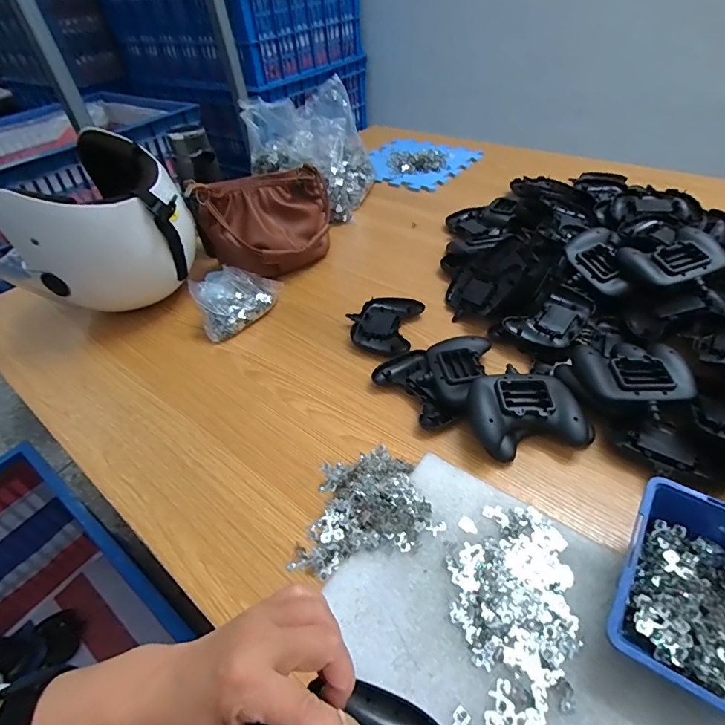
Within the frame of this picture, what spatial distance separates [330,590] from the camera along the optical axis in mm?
374

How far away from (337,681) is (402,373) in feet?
1.21

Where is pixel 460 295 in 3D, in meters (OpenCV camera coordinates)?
(0.151, -0.103, 0.657)

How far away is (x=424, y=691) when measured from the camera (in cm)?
31.7

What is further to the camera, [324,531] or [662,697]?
[324,531]

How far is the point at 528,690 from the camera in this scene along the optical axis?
313 mm

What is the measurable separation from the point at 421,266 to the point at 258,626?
24.80 inches

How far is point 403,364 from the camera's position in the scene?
0.57m

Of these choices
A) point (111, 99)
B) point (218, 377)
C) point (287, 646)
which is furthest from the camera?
point (111, 99)

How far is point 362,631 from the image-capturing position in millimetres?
351

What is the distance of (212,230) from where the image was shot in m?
0.71

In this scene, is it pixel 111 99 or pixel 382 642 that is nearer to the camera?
pixel 382 642

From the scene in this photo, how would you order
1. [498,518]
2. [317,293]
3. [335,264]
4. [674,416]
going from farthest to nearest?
[335,264], [317,293], [674,416], [498,518]

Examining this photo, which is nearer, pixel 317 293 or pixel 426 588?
pixel 426 588

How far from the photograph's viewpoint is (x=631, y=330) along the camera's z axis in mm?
562

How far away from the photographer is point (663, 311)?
54.4cm

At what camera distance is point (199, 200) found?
0.68m

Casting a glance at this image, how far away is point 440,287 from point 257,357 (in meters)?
0.32

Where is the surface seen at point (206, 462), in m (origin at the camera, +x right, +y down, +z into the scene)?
(-0.180, 0.115, 0.494)

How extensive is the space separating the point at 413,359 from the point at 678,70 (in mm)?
1727

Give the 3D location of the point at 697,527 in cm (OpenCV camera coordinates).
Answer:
(27.9, 13.7, 35.6)

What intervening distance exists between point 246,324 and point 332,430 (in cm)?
25.0

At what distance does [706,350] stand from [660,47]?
1.62m
